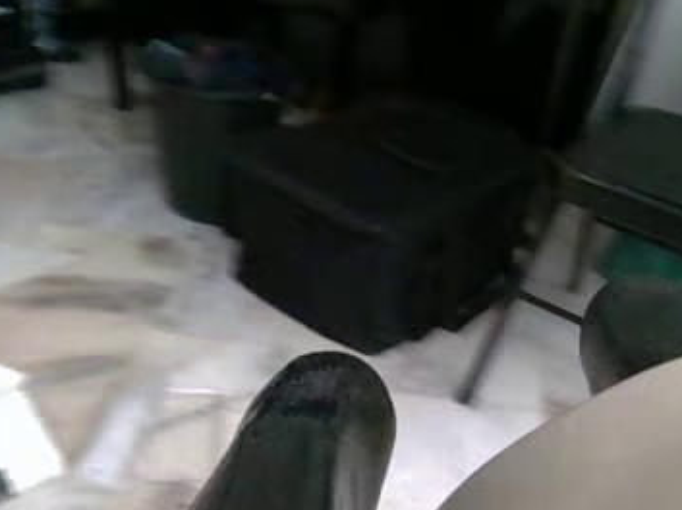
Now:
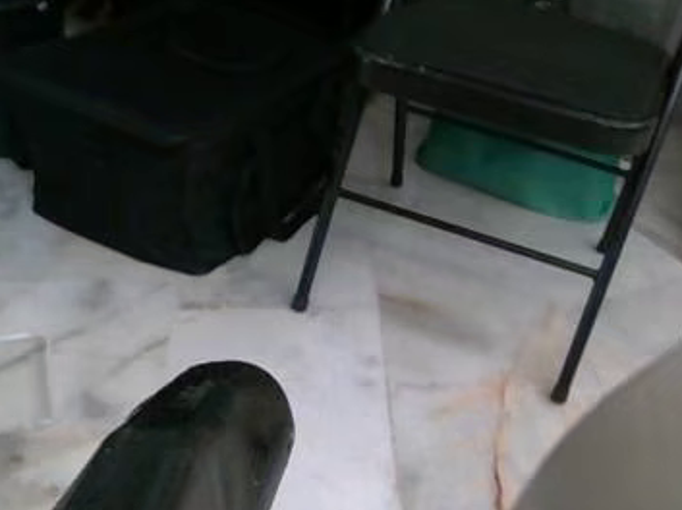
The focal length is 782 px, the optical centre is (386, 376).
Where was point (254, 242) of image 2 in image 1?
[425, 329]
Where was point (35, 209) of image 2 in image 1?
[236, 275]
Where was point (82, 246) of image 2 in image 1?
[269, 314]
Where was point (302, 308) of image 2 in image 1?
[466, 401]
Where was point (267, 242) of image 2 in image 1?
[437, 331]
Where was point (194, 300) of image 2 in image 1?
hidden
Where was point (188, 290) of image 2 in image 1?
hidden
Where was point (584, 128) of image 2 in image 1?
out of view
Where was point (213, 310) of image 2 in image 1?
hidden
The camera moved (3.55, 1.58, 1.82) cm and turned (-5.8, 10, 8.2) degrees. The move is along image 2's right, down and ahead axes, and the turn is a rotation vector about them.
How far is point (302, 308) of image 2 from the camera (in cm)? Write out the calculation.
In image 1: (466, 401)
Lens distortion: small
With the camera's turn undone = (466, 401) rotated by (5.8, -10, -8.2) degrees = (327, 320)
Shift in x = 327 - 302 = 25 px
Pixels from centre = 327 - 386 = -59 px
Depth = (focal length * move right - pixels from centre * move ahead) / shift = (782 * 3.55 - (-59) * 1.82) / 25 = (2776.1 - (-107.38)) / 25 = 2883.48 / 25 = 115.3 cm
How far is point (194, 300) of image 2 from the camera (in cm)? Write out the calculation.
In image 1: hidden, so can't triangulate
Estimated depth ≈ 114.8 cm
